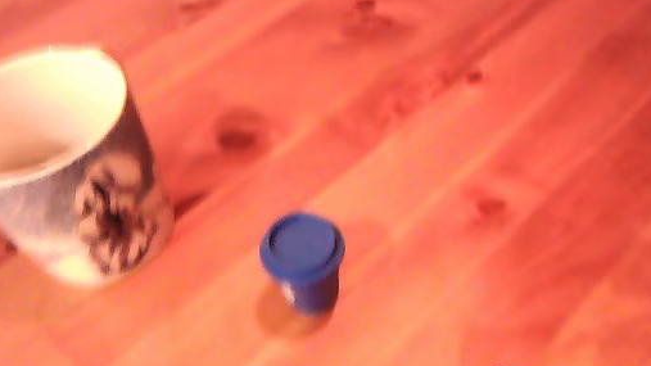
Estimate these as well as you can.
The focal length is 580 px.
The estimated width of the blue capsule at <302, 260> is 3.3 cm.
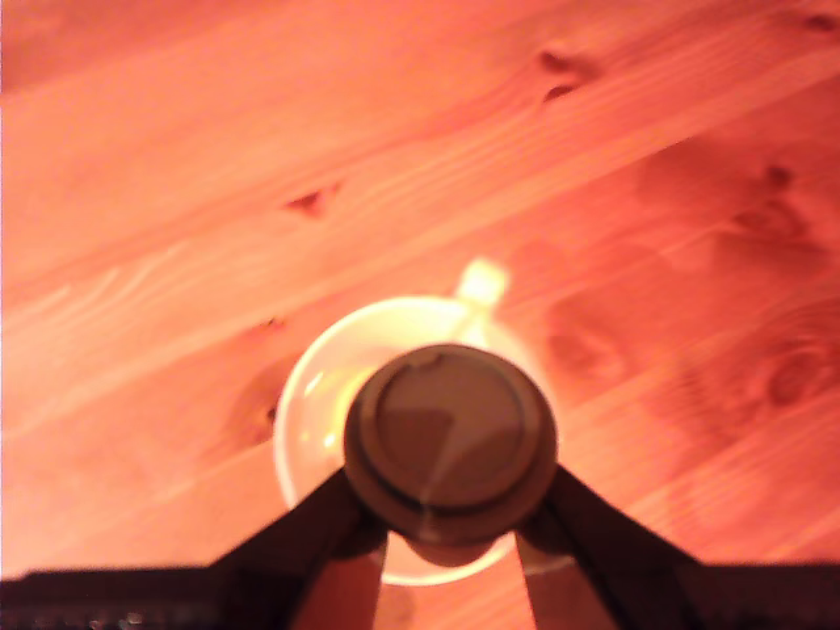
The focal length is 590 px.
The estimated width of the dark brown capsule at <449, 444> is 3.4 cm.
